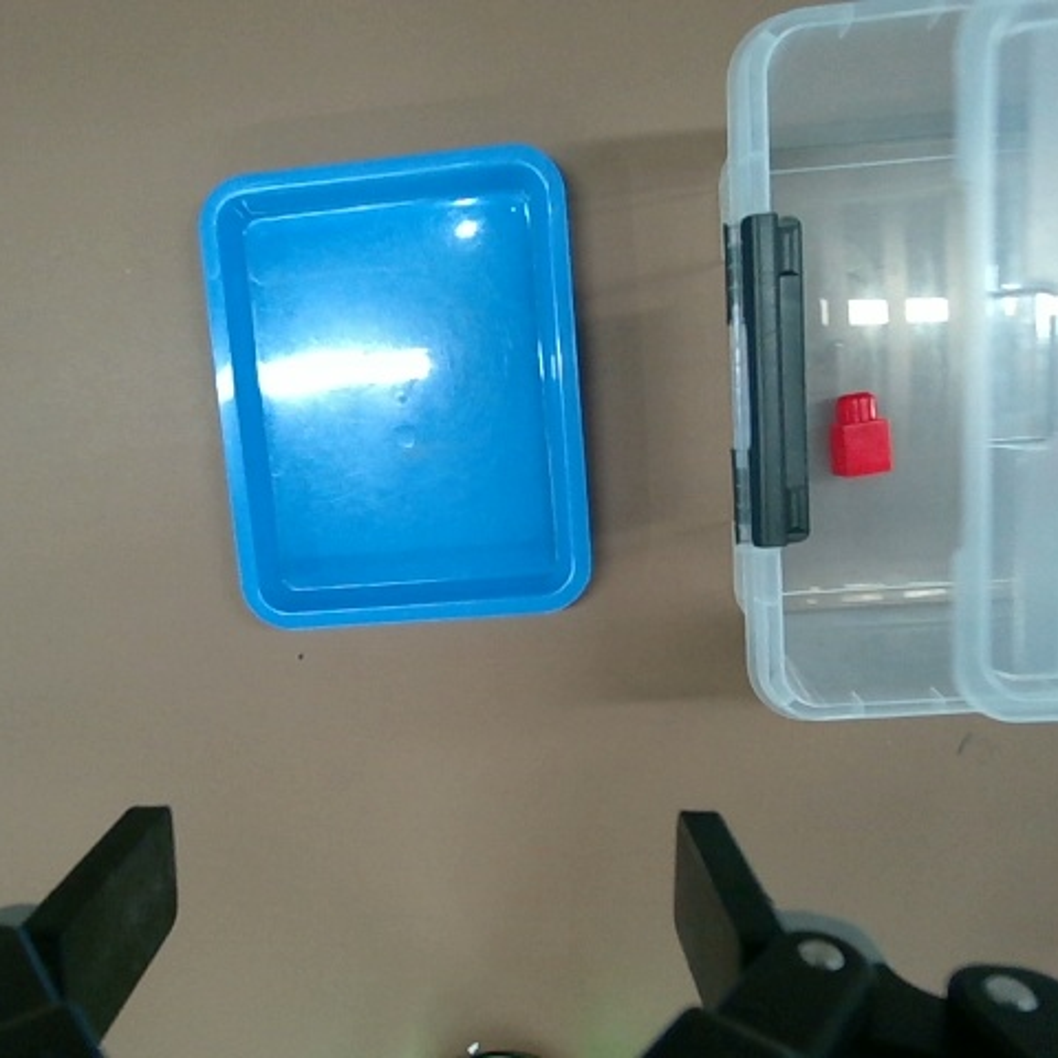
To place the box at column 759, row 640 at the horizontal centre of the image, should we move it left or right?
Left.
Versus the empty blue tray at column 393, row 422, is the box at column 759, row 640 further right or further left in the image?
Right.
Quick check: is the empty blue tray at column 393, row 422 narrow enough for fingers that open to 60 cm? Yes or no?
Yes.
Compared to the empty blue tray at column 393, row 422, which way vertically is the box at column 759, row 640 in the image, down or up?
Down.
